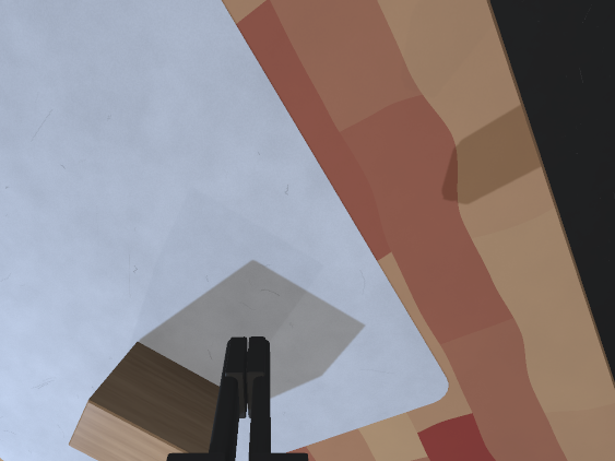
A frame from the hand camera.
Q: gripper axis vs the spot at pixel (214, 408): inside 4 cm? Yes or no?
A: No.
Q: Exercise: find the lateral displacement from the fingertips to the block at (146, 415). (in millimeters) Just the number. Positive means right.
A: -63
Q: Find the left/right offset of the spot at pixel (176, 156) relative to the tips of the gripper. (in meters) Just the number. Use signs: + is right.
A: -0.043
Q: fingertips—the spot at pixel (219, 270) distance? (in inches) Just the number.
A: 2.8
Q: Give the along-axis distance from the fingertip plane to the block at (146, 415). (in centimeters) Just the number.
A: 1.9
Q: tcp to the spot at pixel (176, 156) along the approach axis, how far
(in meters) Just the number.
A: 0.073
